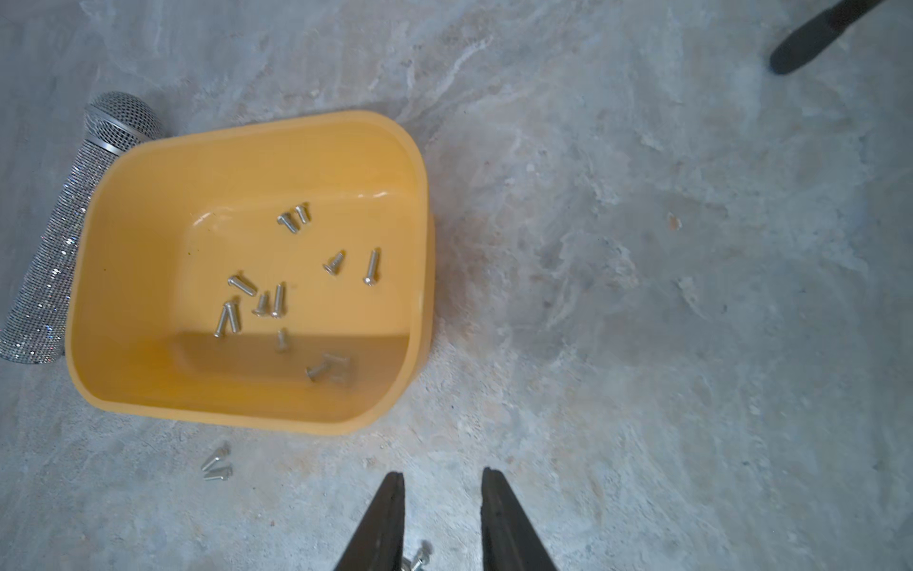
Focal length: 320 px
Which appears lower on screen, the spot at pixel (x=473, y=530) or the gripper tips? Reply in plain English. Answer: The spot at pixel (x=473, y=530) is lower in the photo.
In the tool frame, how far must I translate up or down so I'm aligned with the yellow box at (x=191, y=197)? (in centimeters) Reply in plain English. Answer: The up/down move of the end effector in its own frame that lines it up with the yellow box at (x=191, y=197) is 4.3 cm up.
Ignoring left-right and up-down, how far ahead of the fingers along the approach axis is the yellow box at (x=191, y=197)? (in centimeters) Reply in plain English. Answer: The remaining forward travel before the fingers are even with the yellow box at (x=191, y=197) is 20.4 cm.
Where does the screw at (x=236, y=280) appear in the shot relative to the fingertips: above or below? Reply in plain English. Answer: The screw at (x=236, y=280) appears above the fingertips in the shot.
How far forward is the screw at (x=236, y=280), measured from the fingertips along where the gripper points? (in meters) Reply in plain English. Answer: In the pointing direction, the distance still to close between the jaws and the screw at (x=236, y=280) is 0.174 m.
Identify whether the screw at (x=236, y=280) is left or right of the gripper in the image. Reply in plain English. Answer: The side of the gripper that the screw at (x=236, y=280) is on is the left.
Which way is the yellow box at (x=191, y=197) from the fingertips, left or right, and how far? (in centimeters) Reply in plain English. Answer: The left/right gap between the gripper fingers and the yellow box at (x=191, y=197) measures 20.6 cm to the left.
